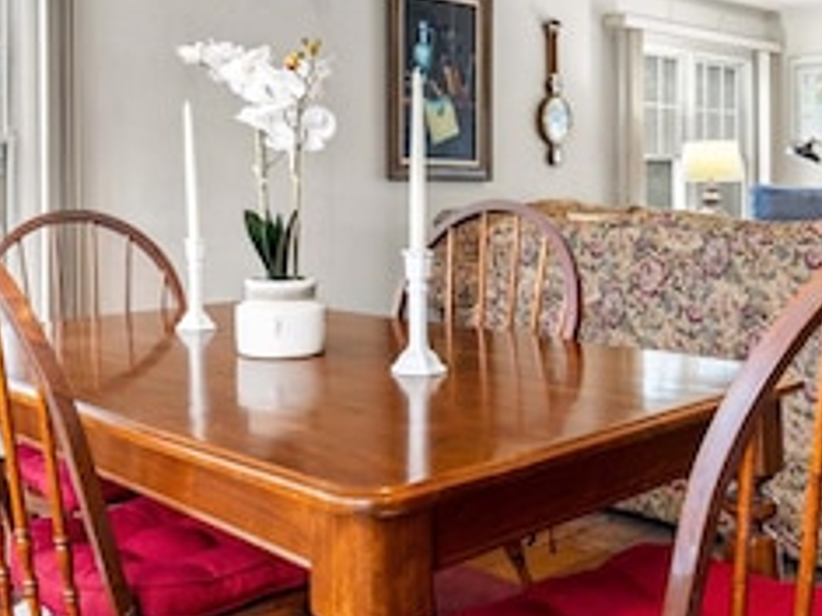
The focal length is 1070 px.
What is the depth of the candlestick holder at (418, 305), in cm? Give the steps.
Opposite edges: (419, 248), (418, 379)
Physical size ~ 19.9 cm
Size in pixels = sqrt((419 - 418)**2 + (379 - 248)**2) = 131 px
Distance = focal length * physical size / size in pixels = 1070 * 19.9 / 131 = 162.5 cm
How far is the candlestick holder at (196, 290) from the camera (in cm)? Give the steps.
Opposite edges: (187, 234), (200, 336)
Physical size ~ 20.5 cm
Size in pixels = sqrt((200 - 187)**2 + (336 - 234)**2) = 103 px
Distance = focal length * physical size / size in pixels = 1070 * 20.5 / 103 = 213.0 cm
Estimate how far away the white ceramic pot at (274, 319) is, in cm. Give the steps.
Opposite edges: (233, 319), (325, 319)
Physical size ~ 15.9 cm
Size in pixels = 325 - 233 = 92 px
Distance = focal length * physical size / size in pixels = 1070 * 15.9 / 92 = 184.9 cm
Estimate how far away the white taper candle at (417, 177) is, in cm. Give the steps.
Opposite edges: (419, 67), (419, 264)
Physical size ~ 27.9 cm
Size in pixels = 264 - 67 = 197 px
Distance = focal length * physical size / size in pixels = 1070 * 27.9 / 197 = 151.5 cm
